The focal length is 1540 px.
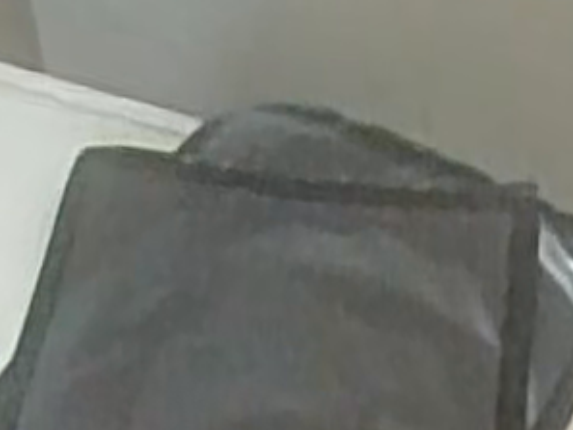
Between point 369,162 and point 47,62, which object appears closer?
point 369,162

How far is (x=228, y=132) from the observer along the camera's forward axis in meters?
0.693

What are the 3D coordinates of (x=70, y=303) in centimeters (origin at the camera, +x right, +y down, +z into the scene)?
(-9.1, 3.8, 65.1)

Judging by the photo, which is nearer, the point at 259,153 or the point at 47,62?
the point at 259,153

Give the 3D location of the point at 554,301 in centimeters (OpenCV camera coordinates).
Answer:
(10.7, 3.5, 64.5)

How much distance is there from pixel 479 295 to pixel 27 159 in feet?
0.696

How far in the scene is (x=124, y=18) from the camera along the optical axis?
1289 mm

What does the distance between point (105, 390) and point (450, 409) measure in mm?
137

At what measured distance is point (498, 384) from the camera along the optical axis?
63.0 cm

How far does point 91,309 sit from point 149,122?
0.103 metres

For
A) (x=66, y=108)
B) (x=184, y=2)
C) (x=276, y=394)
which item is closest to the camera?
(x=276, y=394)

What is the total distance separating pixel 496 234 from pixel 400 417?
0.298ft

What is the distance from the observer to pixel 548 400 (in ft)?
2.052

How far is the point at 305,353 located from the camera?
64.1cm

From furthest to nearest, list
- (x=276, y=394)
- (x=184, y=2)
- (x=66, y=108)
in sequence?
(x=184, y=2) > (x=66, y=108) > (x=276, y=394)

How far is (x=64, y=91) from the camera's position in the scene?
72.8 centimetres

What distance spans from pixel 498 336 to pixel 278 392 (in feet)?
0.299

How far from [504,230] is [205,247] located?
4.91 inches

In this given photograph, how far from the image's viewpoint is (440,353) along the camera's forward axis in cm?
63.8

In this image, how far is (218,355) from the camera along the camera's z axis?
0.639 meters

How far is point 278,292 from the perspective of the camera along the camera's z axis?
0.657m

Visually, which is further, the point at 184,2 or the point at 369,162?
the point at 184,2

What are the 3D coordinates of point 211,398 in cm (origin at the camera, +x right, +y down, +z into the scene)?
(-3.0, 7.4, 62.6)
